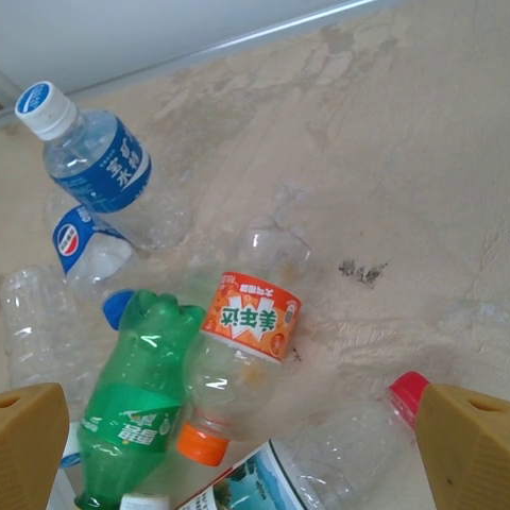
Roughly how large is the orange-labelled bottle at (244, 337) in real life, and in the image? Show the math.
True size ≈ 15.8 cm
Edges: (193, 460), (289, 231)
Size in pixels = √((289 − 193)² + (460 − 231)²) = 248 px
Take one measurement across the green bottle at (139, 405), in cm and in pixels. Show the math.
True size ≈ 5.6 cm
Edges: (94, 390), (174, 418)
Size in pixels = √((174 − 94)² + (418 − 390)²) = 85 px
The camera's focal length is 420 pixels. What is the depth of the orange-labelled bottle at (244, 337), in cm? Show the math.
Depth = focal length × true size ÷ size in pixels = 420 × 15.8 ÷ 248 = 26.8 cm
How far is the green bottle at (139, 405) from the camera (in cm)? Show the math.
Depth = focal length × true size ÷ size in pixels = 420 × 5.6 ÷ 85 = 27.7 cm
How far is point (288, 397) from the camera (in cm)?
28.1
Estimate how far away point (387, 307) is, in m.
0.28
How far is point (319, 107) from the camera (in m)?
0.38
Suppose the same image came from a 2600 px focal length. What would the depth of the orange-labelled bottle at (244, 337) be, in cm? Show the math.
Depth = focal length × true size ÷ size in pixels = 2600 × 15.8 ÷ 248 = 165.6 cm
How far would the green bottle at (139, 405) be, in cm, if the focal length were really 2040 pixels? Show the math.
Depth = focal length × true size ÷ size in pixels = 2040 × 5.6 ÷ 85 = 134.4 cm
